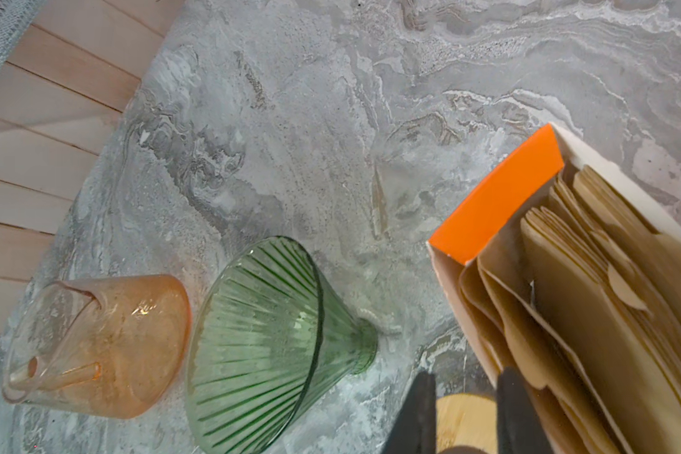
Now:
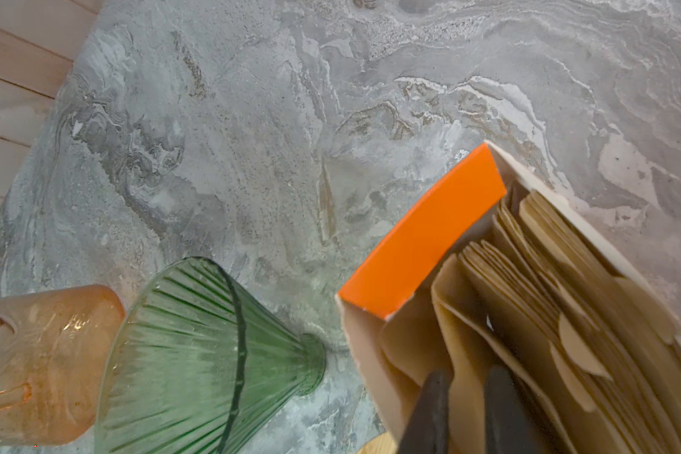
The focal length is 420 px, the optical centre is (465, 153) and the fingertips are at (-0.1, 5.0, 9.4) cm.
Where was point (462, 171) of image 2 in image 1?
[528, 146]
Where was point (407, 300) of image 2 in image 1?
[483, 250]
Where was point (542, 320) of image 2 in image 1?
[593, 269]
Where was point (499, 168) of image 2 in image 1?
[558, 145]
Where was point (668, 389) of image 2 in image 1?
out of view
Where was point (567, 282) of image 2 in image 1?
[614, 239]
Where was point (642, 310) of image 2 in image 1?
[678, 262]
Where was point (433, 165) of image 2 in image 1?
[478, 167]
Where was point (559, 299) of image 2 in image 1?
[607, 253]
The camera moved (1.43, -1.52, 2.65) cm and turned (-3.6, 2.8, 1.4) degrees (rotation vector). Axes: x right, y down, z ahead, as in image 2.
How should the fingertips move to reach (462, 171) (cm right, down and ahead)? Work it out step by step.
Match in image 1: (528, 146)
Lens distortion: small
Without the rotation = (528, 146) rotated by (3.6, -2.8, -1.4) degrees = (507, 118)
Shift in y = 118 - 171 = -53 px
Pixels from centre = 118 - 153 = -35 px
Depth = (focal length · move down - pixels from centre · move ahead) / shift = (420 · (-1.52) - (-35) · 2.65) / (-53) = (-638.4 - (-92.75)) / (-53) = -545.65 / (-53) = 10.3 cm
Right of the camera = (x - centre x) · depth / focal length = (462 - 465) · 10.3 / 420 = -0.1 cm
Down from the camera = (y - centre y) · depth / focal length = (171 - 153) · 10.3 / 420 = 0.4 cm
Offset = (right, down, depth) - fingertips = (-0.1, 0.4, 10.3) - (-0.1, 5.0, 9.4) = (0.0, -4.6, 0.9) cm
Between the fingers? no
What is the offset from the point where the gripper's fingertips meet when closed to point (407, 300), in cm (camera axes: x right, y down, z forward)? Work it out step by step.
Match in image 1: (483, 250)
Lens distortion: small
Without the rotation = (483, 250) rotated by (3.6, -2.8, -1.4) degrees = (464, 222)
Shift in y = 222 - 300 = -78 px
Pixels from centre = 222 - 153 = 69 px
Depth = (focal length · move down - pixels from centre · move ahead) / shift = (420 · (-1.52) - 69 · 2.65) / (-78) = (-638.4 - 182.85) / (-78) = -821.25 / (-78) = 10.5 cm
Right of the camera ≈ -1.4 cm
Down from the camera ≈ 3.4 cm
Offset = (right, down, depth) - fingertips = (-1.4, 3.4, 10.5) - (-0.1, 5.0, 9.4) = (-1.3, -1.6, 1.1) cm
Between the fingers? no
